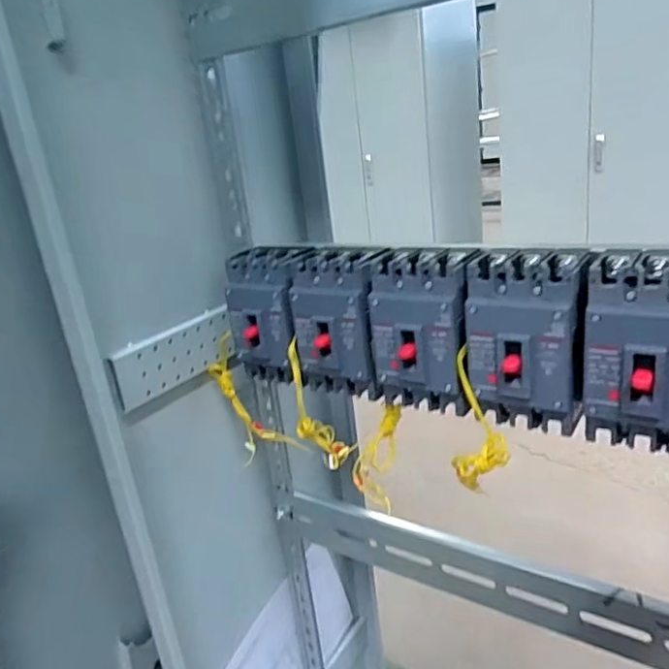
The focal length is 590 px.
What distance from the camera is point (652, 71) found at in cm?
213.8

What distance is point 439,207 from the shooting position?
2.797 meters

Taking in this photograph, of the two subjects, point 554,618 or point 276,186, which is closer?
point 554,618

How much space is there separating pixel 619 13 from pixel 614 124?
0.372 metres

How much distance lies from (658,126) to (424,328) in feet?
7.194

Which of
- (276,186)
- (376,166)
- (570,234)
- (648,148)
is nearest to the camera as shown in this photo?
(276,186)

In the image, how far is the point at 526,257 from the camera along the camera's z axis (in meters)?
0.451

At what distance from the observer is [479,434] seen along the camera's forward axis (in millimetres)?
1550

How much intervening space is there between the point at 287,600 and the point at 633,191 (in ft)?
7.006

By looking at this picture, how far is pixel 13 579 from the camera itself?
2.069ft

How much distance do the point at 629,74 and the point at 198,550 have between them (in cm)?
227.0

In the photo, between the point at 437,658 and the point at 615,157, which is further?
the point at 615,157

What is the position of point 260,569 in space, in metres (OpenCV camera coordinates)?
(-0.096, 0.302, 0.755)

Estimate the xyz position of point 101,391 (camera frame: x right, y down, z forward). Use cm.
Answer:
(-20.5, 5.0, 51.5)

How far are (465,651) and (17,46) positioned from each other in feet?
3.887

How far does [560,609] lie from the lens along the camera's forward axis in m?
0.570

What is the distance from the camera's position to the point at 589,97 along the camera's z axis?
7.474ft

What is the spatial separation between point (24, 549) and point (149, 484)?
16.3 centimetres

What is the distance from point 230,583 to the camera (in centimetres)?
72.6

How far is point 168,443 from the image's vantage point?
63.2cm

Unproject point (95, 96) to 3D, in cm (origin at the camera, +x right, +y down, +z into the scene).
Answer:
(-21.1, -21.0, 51.8)

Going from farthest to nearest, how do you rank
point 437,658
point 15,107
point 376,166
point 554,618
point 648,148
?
point 376,166 > point 648,148 > point 437,658 > point 554,618 > point 15,107

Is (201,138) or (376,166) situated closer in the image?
(201,138)
